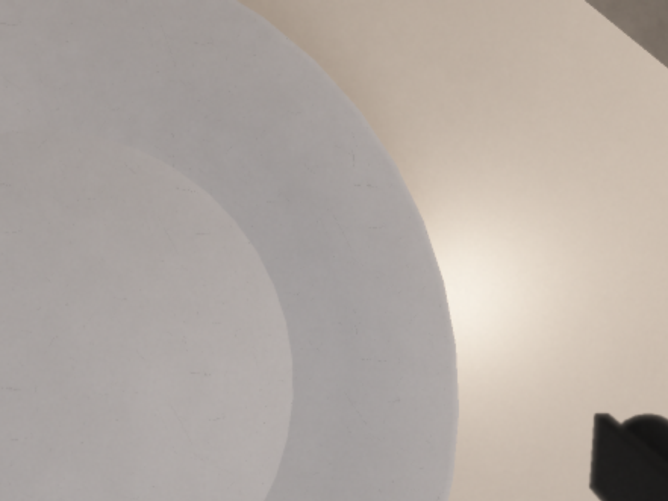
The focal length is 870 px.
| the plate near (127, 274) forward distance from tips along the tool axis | 14 cm |
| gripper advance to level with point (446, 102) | 23 cm |
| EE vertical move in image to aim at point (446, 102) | up |
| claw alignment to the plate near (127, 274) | 5 cm to the left, then 1 cm up |
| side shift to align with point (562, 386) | 12 cm to the right |
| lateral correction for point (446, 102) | right |
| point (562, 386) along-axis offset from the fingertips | 22 cm |
